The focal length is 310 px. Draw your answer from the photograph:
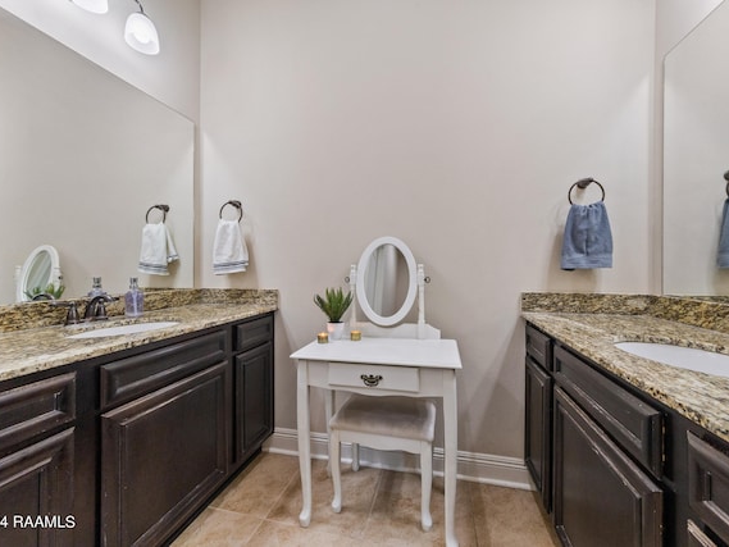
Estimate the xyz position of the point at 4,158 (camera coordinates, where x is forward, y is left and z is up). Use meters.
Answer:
(1.26, 1.40, 0.45)

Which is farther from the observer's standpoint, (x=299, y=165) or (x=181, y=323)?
(x=299, y=165)

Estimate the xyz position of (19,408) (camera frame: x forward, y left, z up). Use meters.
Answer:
(0.81, 0.87, -0.34)

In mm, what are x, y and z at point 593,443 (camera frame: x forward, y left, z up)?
(907, -675, -500)

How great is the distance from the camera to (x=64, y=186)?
1455 millimetres

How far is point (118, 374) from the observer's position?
1.05 metres

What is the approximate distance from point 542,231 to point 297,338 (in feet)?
5.11

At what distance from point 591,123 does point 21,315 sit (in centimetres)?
274

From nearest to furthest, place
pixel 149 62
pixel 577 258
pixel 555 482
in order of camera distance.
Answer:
pixel 555 482, pixel 577 258, pixel 149 62

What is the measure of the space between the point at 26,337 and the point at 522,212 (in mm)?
2213

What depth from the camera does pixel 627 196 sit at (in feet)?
5.23

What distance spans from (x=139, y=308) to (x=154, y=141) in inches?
39.0

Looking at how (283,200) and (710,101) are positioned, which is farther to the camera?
(283,200)

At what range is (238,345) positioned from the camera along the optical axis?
1676 mm

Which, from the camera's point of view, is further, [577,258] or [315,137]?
[315,137]

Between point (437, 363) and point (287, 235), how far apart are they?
1238 mm

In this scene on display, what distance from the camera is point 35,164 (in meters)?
1.36

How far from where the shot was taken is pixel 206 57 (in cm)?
215

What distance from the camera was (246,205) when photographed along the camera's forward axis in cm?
208

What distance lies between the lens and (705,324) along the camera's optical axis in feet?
4.10

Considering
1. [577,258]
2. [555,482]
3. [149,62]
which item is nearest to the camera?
[555,482]

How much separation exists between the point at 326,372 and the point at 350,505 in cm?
72

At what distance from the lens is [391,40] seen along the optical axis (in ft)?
6.04
